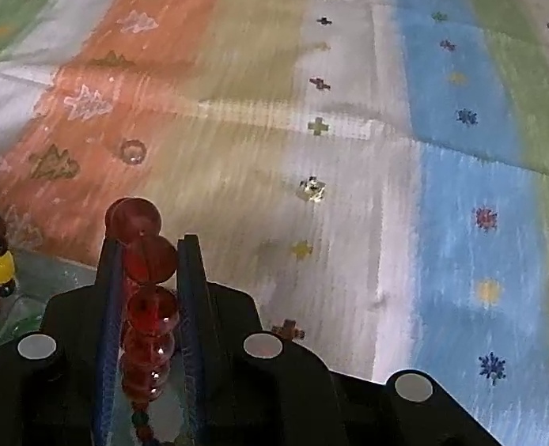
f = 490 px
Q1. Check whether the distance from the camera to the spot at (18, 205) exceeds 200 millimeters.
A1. Yes

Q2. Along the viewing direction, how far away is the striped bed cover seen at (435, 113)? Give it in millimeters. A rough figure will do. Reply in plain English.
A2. It's 414 millimeters away.

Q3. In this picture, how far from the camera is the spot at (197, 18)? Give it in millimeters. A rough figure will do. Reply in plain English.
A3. Depth: 460 millimeters.

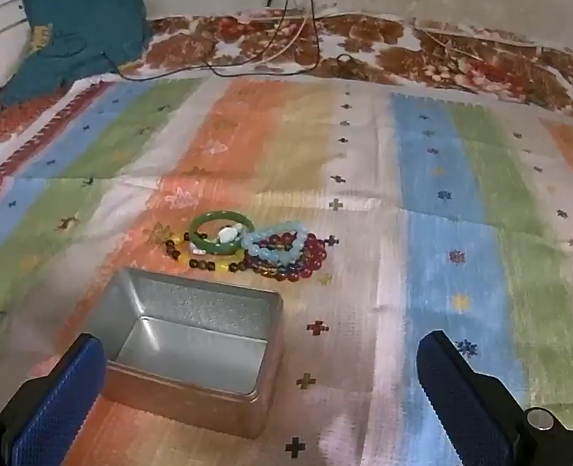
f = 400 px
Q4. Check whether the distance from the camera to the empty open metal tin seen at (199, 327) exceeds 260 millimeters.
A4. Yes

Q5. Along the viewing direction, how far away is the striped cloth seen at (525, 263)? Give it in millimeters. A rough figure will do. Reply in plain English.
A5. It's 396 millimeters away.

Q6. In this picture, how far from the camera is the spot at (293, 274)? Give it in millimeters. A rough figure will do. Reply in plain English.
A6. Depth: 391 millimeters.

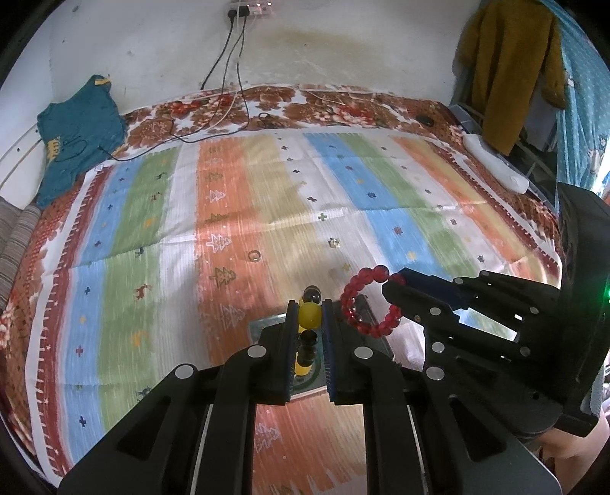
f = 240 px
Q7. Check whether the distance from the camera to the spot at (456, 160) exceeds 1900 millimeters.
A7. No

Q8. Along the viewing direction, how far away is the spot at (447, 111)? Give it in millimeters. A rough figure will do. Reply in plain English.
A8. It's 913 millimeters away.

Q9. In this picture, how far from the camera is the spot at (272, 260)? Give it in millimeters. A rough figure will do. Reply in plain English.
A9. Depth: 367 millimeters.

